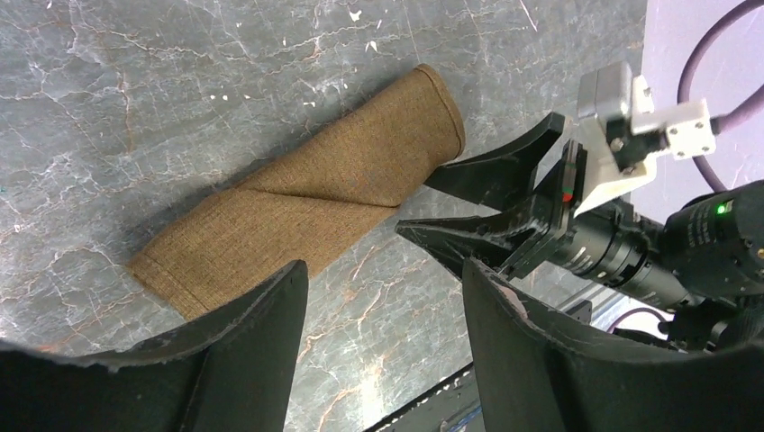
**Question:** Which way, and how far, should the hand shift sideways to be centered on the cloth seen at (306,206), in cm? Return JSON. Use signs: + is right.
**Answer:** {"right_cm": -5}

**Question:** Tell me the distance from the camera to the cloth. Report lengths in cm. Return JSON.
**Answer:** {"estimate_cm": 25}

